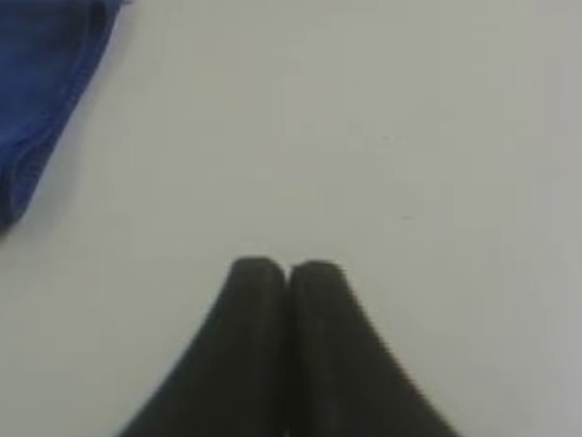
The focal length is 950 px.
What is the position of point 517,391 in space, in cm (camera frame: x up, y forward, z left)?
(-5.2, 30.3, -6.9)

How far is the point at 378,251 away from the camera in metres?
0.348

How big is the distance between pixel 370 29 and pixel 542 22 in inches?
3.37

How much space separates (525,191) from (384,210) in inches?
2.20

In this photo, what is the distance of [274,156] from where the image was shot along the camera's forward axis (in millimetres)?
387

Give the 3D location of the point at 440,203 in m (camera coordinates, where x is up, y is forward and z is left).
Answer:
(0.006, 0.366, -0.057)

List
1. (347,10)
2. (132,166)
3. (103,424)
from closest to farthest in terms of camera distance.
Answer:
(103,424) < (132,166) < (347,10)

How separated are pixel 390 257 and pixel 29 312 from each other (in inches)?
4.96

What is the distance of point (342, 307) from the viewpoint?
107 mm

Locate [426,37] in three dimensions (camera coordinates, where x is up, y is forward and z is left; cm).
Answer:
(8.7, 45.4, -6.6)

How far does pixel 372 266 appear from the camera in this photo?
0.342m

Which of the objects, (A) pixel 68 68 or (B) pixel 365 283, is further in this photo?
(A) pixel 68 68

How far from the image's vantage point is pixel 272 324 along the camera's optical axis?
0.100 metres

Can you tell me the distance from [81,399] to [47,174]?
0.111 meters

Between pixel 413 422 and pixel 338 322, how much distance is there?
0.064 feet

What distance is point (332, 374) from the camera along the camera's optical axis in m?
0.091

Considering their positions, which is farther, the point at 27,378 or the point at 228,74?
the point at 228,74

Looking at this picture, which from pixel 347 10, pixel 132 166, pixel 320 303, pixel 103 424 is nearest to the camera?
pixel 320 303

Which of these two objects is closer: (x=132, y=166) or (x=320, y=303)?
(x=320, y=303)

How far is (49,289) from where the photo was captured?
13.26 inches

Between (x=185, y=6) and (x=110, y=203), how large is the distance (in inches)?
5.86

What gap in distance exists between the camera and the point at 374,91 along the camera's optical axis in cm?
42.0

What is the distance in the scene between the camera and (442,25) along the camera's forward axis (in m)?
0.461
